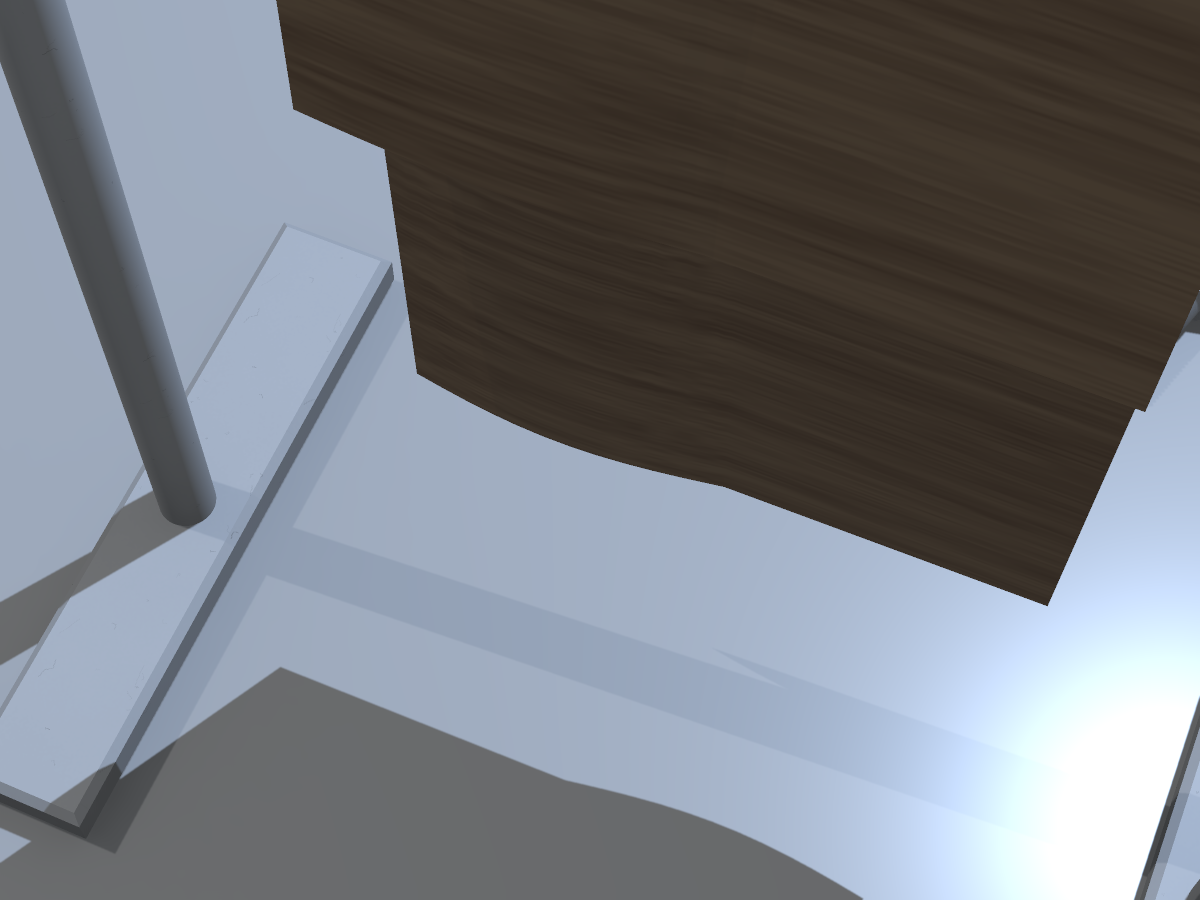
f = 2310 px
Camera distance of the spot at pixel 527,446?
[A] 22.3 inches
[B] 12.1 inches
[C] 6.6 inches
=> [A]
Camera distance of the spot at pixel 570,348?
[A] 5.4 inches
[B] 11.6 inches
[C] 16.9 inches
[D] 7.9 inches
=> [C]
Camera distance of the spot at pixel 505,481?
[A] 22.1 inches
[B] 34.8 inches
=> [A]
